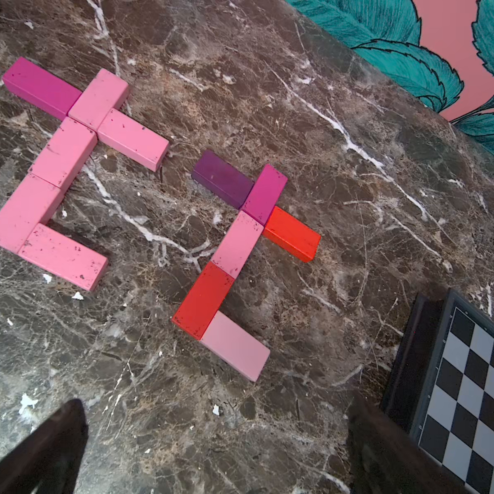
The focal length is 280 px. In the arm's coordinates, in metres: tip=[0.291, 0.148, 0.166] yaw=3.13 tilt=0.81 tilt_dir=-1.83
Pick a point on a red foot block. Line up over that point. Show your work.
Red foot block: pixel (198, 309)
Spot straight below the gripper: (170, 374)
Offset right in the image ~ 0.019 m
Offset up in the image ~ 0.050 m
Image right, in the arm's axes = (cos(yaw), sin(yaw)) = (cos(3.13), sin(3.13)) = (-1.000, 0.012)
Image up, in the arm's axes = (-sin(yaw), cos(yaw)) = (-0.012, -1.000)
Move = offset right * image right + offset up * image up = 0.019 * (-1.000, 0.012) + 0.050 * (-0.012, -1.000) = (-0.020, -0.050) m
New position = tip + move = (0.291, 0.148) + (-0.020, -0.050) = (0.271, 0.098) m
Length of the move = sqrt((-0.020)**2 + (-0.050)**2) = 0.054 m
Lined up before the move (within 0.02 m)? 0.054 >= 0.02, so no
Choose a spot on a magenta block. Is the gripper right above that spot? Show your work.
Magenta block: pixel (30, 83)
Spot straight below the gripper: (170, 374)
Offset right in the image ~ -0.143 m
Offset up in the image ~ 0.230 m
Image right, in the arm's axes = (cos(yaw), sin(yaw)) = (cos(3.13), sin(3.13)) = (-1.000, 0.012)
Image up, in the arm's axes = (-sin(yaw), cos(yaw)) = (-0.012, -1.000)
Move = offset right * image right + offset up * image up = -0.143 * (-1.000, 0.012) + 0.230 * (-0.012, -1.000) = (0.140, -0.232) m
New position = tip + move = (0.291, 0.148) + (0.140, -0.232) = (0.431, -0.084) m
Length of the move = sqrt(0.140**2 + (-0.232)**2) = 0.271 m
Lined up (within 0.02 m)? 0.271 >= 0.02, so no
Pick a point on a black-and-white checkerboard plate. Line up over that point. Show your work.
Black-and-white checkerboard plate: pixel (467, 431)
Spot straight below the gripper: (170, 374)
Offset right in the image ~ 0.280 m
Offset up in the image ~ -0.048 m
Image right, in the arm's axes = (cos(yaw), sin(yaw)) = (cos(3.13), sin(3.13)) = (-1.000, 0.012)
Image up, in the arm's axes = (-sin(yaw), cos(yaw)) = (-0.012, -1.000)
Move = offset right * image right + offset up * image up = 0.280 * (-1.000, 0.012) + (-0.048) * (-0.012, -1.000) = (-0.279, 0.051) m
New position = tip + move = (0.291, 0.148) + (-0.279, 0.051) = (0.012, 0.199) m
Length of the move = sqrt((-0.279)**2 + 0.051**2) = 0.284 m
Lined up before the move (within 0.02 m)? 0.284 >= 0.02, so no
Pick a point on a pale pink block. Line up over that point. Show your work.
Pale pink block: pixel (225, 336)
Spot straight below the gripper: (170, 374)
Offset right in the image ~ 0.045 m
Offset up in the image ~ 0.029 m
Image right, in the arm's axes = (cos(yaw), sin(yaw)) = (cos(3.13), sin(3.13)) = (-1.000, 0.012)
Image up, in the arm's axes = (-sin(yaw), cos(yaw)) = (-0.012, -1.000)
Move = offset right * image right + offset up * image up = 0.045 * (-1.000, 0.012) + 0.029 * (-0.012, -1.000) = (-0.045, -0.028) m
New position = tip + move = (0.291, 0.148) + (-0.045, -0.028) = (0.246, 0.120) m
Length of the move = sqrt((-0.045)**2 + (-0.028)**2) = 0.053 m
Lined up before the move (within 0.02 m)? 0.053 >= 0.02, so no
